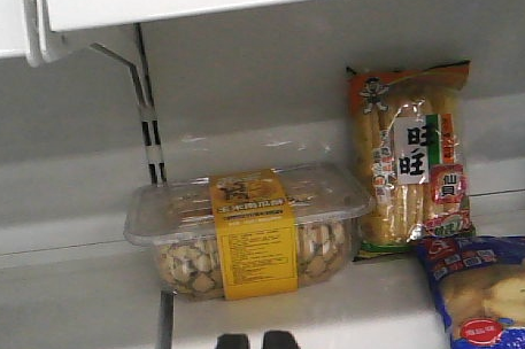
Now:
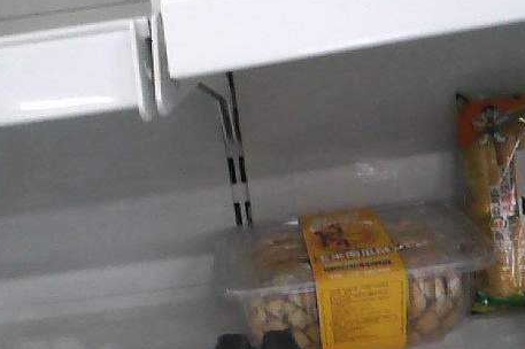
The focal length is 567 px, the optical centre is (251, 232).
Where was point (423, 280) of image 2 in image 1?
[310, 227]
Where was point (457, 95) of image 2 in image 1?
[347, 69]
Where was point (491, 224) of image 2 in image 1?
[373, 182]
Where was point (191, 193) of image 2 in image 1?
[108, 154]
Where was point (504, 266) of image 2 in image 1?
[385, 218]
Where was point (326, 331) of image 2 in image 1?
[227, 273]
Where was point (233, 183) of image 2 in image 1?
[148, 145]
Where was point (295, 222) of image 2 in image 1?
[205, 180]
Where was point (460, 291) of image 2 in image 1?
[342, 237]
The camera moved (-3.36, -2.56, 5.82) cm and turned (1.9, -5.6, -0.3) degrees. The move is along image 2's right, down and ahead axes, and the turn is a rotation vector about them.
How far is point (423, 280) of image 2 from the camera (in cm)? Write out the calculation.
Match in image 1: (310, 227)
Lens distortion: small
Corrected for the turn = (310, 227) rotated by (-1.9, 5.6, 0.3) degrees = (367, 246)
Parallax in x = 367 - 423 = -56 px
Pixels from centre = 367 - 251 = 116 px
Depth = (focal length * move right - pixels from centre * move ahead) / parallax = (567 * (-3.36) - 116 * 5.82) / (-56) = (-1905.12 - 675.12) / (-56) = -2580.24 / (-56) = 46.1 cm
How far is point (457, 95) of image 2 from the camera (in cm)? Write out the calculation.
Match in image 1: (347, 69)
Lens distortion: small
Corrected for the turn = (347, 69) rotated by (-1.9, 5.6, 0.3) degrees = (405, 87)
Parallax in x = 405 - 457 = -52 px
Pixels from centre = 405 - 251 = 154 px
Depth = (focal length * move right - pixels from centre * move ahead) / parallax = (567 * (-3.36) - 154 * 5.82) / (-52) = (-1905.12 - 896.28) / (-52) = -2801.4 / (-52) = 53.9 cm
